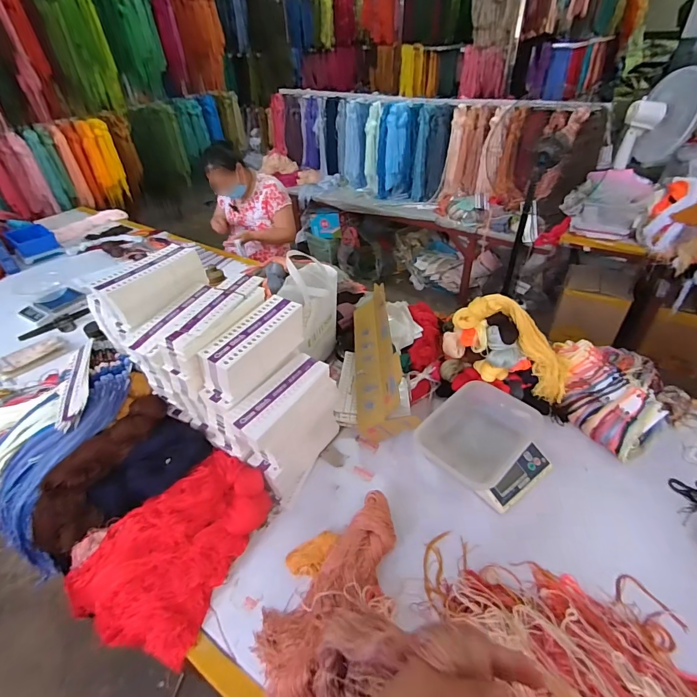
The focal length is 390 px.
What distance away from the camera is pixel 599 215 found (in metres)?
2.16

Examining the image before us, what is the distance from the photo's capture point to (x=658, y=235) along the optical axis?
6.458ft

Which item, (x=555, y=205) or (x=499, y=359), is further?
(x=555, y=205)

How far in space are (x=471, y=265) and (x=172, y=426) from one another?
223.1cm

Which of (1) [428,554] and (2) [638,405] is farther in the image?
(2) [638,405]

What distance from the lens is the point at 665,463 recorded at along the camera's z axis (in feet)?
3.31

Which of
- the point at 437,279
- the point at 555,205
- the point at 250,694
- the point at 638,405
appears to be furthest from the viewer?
the point at 437,279

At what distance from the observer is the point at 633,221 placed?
6.642 feet

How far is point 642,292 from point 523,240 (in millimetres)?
676

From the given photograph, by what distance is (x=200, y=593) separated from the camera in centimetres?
76.2

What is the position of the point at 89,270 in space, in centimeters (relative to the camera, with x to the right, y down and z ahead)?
(-117.6, -35.4, 177.6)

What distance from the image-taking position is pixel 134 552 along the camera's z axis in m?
0.77

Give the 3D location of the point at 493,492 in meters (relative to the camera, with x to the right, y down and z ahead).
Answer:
(0.334, 0.331, 0.902)

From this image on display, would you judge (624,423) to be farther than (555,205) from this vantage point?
No

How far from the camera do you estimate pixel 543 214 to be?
2302 mm

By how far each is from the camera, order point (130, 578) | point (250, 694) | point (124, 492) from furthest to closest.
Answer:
point (124, 492), point (130, 578), point (250, 694)

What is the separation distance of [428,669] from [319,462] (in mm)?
651

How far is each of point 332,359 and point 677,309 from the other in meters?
1.96

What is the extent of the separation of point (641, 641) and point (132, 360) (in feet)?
4.00

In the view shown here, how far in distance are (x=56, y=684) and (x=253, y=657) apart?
1.01m

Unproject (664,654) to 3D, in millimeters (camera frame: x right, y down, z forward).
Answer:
(565, 547, 702)

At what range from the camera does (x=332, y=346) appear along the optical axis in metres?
1.30

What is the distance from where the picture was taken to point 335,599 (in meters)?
0.74
